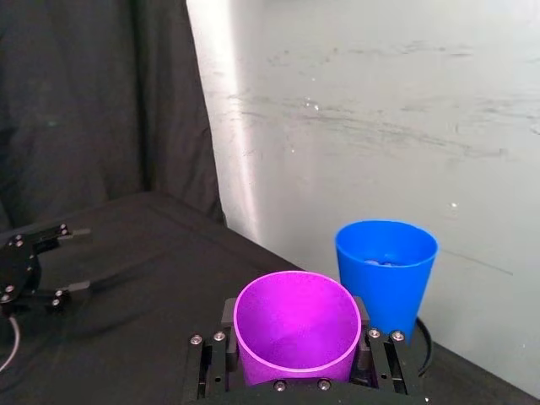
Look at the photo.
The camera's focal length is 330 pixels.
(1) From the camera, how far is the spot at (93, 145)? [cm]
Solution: 74.8cm
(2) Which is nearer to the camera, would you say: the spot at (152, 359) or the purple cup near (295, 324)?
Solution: The purple cup near (295, 324)
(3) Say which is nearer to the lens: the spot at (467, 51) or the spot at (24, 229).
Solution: The spot at (467, 51)
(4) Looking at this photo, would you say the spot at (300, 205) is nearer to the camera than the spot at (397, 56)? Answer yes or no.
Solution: No
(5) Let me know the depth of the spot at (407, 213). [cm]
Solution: 64.1cm
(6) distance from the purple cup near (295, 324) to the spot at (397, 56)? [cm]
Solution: 54.2cm
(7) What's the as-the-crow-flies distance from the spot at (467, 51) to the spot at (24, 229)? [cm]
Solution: 87.6cm
